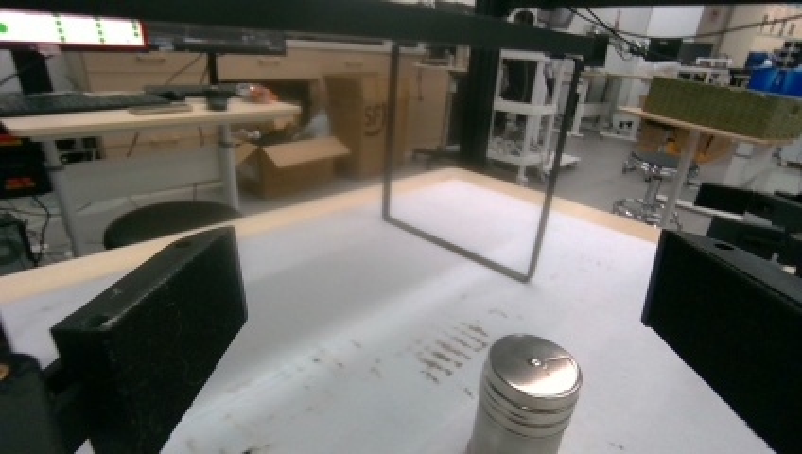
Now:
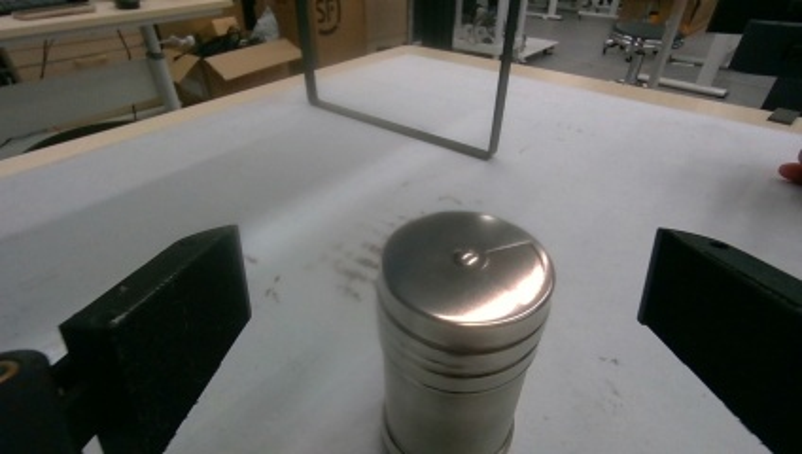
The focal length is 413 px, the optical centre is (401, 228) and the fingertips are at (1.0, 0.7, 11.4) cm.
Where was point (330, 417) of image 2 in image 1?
out of view
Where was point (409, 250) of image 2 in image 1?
[503, 354]
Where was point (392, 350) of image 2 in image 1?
[488, 406]
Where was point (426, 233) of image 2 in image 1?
[512, 347]
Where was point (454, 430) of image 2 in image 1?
out of view
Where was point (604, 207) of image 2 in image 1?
[617, 330]
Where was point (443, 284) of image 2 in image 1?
[522, 373]
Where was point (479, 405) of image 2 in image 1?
[536, 447]
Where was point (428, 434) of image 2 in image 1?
out of view
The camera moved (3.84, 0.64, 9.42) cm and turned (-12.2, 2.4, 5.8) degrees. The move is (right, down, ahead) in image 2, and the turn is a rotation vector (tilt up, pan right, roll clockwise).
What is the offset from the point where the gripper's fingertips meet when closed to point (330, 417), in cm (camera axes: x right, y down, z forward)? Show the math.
Same point in image 1: out of view, so can't triangulate
Depth ≈ 14.6 cm
Right of the camera = (x - centre x) × depth / focal length = (330 - 401) × 14.6 / 413 = -2.5 cm
Down from the camera = (y - centre y) × depth / focal length = (417 - 228) × 14.6 / 413 = 6.7 cm
From the fingertips = (right, down, depth) - fingertips = (-2.5, 6.7, 14.6) - (1.0, 0.7, 11.4) = (-3.5, 6.0, 3.2) cm
Between the fingers? no
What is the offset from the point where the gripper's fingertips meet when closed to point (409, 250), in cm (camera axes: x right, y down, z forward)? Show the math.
Same point in image 1: (503, 354)
Lens distortion: small
With the camera's turn undone = (503, 354) rotated by (12.2, -2.4, -5.8) degrees = (489, 252)
Shift in x = 489 - 409 = 80 px
Pixels from centre = 489 - 401 = 88 px
Depth = (focal length × move right - pixels from centre × move ahead) / shift = (413 × 3.84 - 88 × 9.42) / 80 = (1585.92 - 828.96) / 80 = 756.96 / 80 = 9.5 cm
Right of the camera = (x - centre x) × depth / focal length = (409 - 401) × 9.5 / 413 = 0.2 cm
Down from the camera = (y - centre y) × depth / focal length = (250 - 228) × 9.5 / 413 = 0.5 cm
From the fingertips = (right, down, depth) - fingertips = (0.2, 0.5, 9.5) - (1.0, 0.7, 11.4) = (-0.8, -0.2, -1.9) cm
Between the fingers? yes
